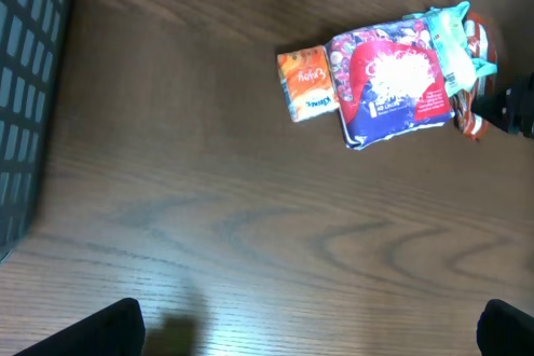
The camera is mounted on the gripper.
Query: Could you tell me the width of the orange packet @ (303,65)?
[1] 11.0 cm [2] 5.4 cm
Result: [2]
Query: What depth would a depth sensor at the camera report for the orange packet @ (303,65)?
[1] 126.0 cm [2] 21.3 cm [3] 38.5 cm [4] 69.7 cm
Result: [3]
